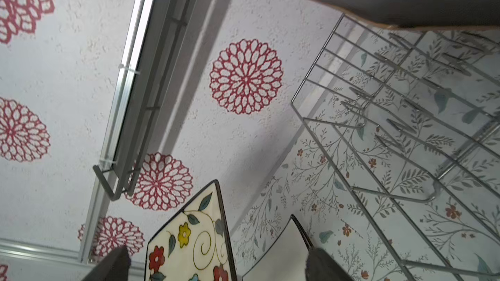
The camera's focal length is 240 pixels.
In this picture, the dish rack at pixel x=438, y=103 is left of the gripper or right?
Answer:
right
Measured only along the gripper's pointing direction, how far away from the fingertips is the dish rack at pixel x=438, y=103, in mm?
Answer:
220 millimeters
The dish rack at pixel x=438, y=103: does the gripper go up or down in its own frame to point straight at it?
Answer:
down
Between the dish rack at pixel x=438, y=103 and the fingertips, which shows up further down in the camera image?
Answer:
the fingertips
